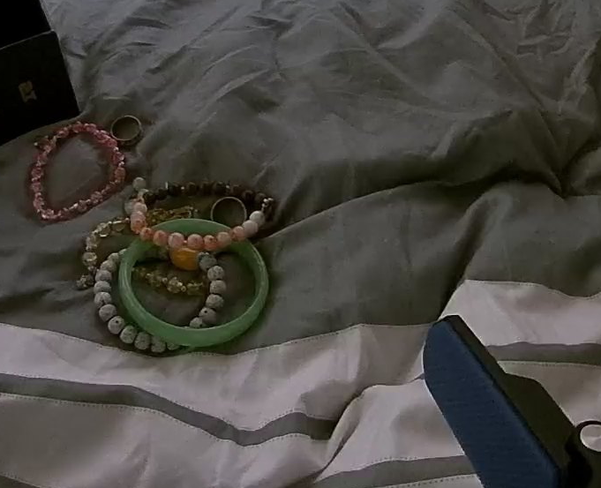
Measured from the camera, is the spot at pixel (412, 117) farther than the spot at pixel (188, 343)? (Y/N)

Y.

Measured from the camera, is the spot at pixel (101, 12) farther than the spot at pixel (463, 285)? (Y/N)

Y.

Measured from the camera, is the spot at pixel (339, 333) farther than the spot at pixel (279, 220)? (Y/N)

N.

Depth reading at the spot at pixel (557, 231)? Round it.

27 centimeters.

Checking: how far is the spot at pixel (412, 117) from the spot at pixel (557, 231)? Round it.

11 centimeters.

